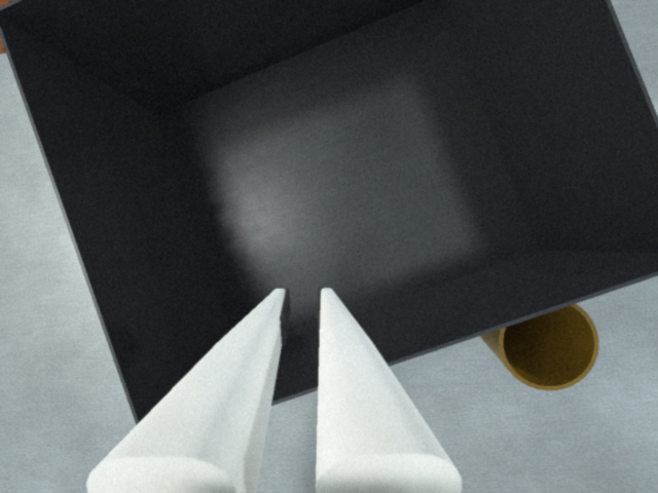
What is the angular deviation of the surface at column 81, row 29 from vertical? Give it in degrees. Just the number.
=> 0
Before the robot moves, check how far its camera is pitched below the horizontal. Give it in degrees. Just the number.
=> 85
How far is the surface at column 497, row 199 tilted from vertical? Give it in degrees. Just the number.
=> 90
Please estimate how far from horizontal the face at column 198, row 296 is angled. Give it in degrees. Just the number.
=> 90
